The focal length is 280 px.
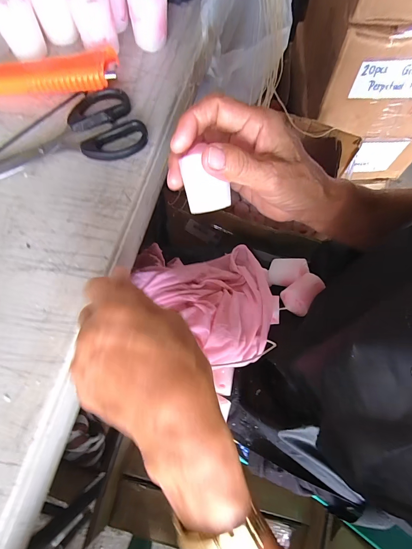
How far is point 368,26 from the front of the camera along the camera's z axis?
55.3 cm

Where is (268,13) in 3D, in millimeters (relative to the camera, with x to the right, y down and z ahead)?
(98, -394, 517)

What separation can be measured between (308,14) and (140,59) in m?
0.591

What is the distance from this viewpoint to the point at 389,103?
2.178 ft

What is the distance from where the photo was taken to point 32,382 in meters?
0.199

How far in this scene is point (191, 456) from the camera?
0.398 ft

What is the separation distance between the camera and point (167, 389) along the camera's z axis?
0.129 metres

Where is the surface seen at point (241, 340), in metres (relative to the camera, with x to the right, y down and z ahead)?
(0.041, 0.081, 0.309)

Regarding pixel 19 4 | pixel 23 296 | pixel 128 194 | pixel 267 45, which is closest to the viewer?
pixel 23 296

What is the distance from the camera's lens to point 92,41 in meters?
0.323

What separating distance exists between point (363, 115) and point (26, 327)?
0.782 metres

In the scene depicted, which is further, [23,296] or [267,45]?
[267,45]

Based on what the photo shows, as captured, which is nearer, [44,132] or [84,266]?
[84,266]

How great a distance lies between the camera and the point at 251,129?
0.224m

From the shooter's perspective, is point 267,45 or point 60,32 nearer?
point 60,32

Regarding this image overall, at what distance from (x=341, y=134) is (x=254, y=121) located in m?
0.478

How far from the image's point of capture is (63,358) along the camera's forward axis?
0.207m

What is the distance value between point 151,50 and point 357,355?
0.365 meters

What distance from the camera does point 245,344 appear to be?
1.014 feet

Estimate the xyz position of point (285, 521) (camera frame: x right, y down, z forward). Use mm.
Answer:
(169, 529, 500)

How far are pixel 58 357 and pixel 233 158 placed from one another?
19.7 centimetres

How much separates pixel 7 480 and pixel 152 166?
0.288 metres

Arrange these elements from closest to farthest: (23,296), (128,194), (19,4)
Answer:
(23,296), (128,194), (19,4)
